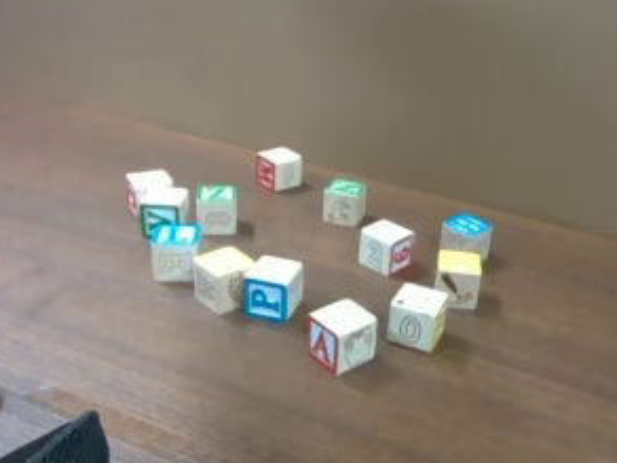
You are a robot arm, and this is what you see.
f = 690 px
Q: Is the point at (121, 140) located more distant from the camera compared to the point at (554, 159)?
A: yes
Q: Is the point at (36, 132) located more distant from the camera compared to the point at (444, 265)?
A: yes
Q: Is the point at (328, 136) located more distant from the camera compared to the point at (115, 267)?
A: yes
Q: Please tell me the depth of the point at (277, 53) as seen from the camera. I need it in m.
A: approximately 0.689 m
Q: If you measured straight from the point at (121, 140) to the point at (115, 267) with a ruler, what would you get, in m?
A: approximately 0.265 m
